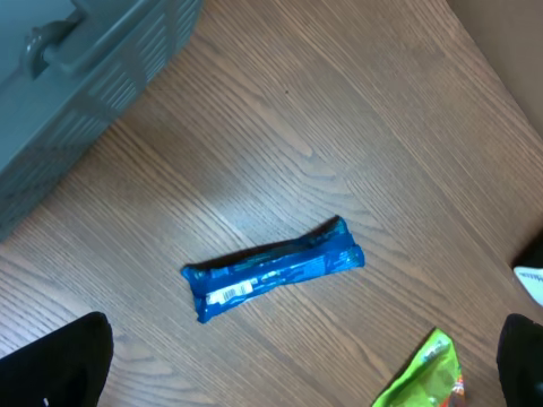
Is the blue wrapper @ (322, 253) right of the gripper or left of it?
Options: right | left
Answer: right
How far ahead of the fingertips, in the direction they point, is the blue wrapper?
Options: 0.13 meters | 0.27 meters
Answer: 0.27 meters
